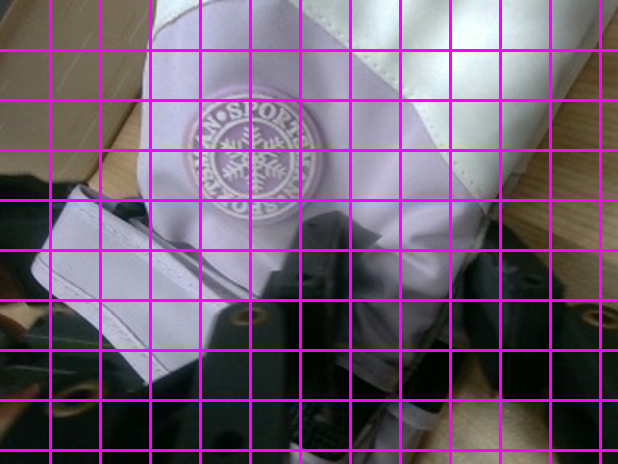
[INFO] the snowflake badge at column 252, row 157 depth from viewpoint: 9.9 centimeters
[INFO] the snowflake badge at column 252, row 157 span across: 3.3 centimeters
